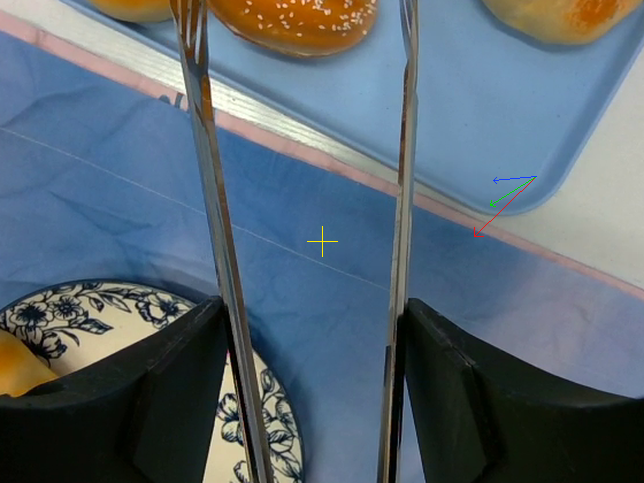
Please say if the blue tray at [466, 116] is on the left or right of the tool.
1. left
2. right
2.
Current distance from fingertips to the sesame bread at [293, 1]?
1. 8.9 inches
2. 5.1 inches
2.
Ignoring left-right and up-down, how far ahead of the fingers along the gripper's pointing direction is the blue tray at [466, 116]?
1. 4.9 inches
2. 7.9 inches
1.
